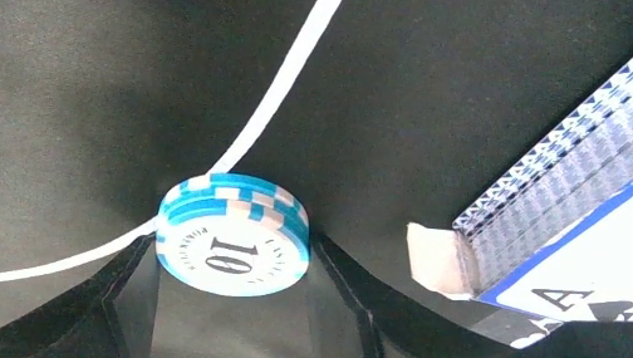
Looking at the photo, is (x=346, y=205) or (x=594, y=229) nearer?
(x=594, y=229)

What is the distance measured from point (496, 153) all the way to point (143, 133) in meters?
0.079

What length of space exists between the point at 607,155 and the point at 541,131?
1.5cm

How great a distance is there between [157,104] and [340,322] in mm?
59

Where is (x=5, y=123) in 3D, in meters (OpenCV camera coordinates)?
(-0.072, -0.013, 0.118)

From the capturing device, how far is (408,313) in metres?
0.094

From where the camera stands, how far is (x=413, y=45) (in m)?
0.104

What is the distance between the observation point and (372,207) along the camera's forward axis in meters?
0.140

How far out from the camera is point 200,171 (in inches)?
5.12

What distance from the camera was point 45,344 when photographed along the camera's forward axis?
0.235ft

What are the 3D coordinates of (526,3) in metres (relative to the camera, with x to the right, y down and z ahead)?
(0.035, -0.030, 0.098)

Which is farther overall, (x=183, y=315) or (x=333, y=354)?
(x=183, y=315)

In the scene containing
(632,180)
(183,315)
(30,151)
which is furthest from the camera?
(183,315)

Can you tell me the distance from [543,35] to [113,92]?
8.4cm

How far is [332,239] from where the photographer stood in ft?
0.491

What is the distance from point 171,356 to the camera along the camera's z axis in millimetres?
209

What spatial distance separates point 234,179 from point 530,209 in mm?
66

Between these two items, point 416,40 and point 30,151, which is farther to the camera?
point 30,151

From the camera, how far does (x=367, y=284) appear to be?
0.108 metres

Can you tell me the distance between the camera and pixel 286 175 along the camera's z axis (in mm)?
131

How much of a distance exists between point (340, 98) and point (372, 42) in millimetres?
14

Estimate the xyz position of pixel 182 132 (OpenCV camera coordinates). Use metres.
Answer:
(-0.030, -0.011, 0.121)

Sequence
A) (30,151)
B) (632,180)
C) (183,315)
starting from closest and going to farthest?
(632,180) < (30,151) < (183,315)
